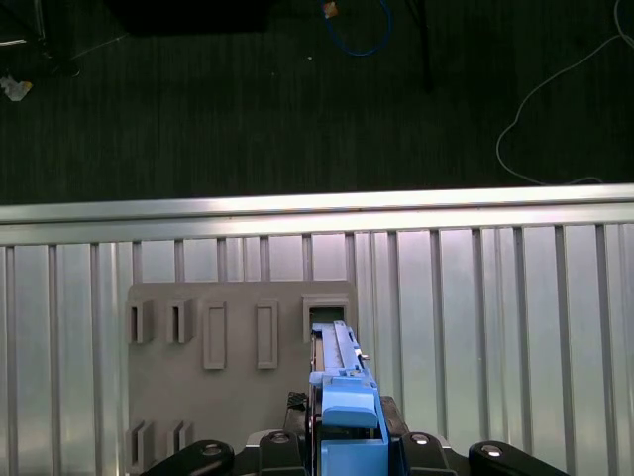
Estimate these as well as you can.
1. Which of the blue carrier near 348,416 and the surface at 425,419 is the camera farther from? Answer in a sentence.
That would be the surface at 425,419.
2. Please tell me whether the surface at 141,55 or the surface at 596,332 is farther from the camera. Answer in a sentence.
The surface at 141,55 is more distant.
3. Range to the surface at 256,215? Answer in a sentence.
It's about 366 millimetres away.
